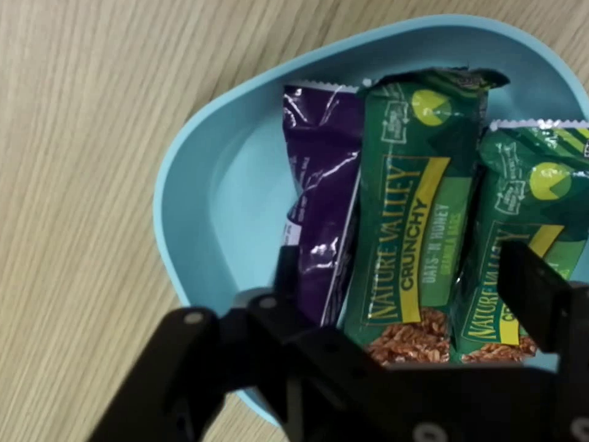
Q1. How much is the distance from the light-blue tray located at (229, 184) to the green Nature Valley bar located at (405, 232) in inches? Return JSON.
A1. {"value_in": 3.6}

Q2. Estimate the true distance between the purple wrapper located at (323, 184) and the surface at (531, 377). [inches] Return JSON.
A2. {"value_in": 4.1}

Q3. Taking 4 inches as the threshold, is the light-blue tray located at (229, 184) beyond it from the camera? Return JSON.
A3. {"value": true}

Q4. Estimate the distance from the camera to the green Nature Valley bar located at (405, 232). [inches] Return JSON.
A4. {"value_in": 6.4}

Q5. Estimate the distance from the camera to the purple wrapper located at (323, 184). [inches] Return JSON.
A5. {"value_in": 6.9}

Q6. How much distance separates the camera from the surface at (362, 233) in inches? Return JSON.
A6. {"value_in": 6.9}

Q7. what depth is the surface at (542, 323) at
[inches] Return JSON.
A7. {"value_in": 5.1}

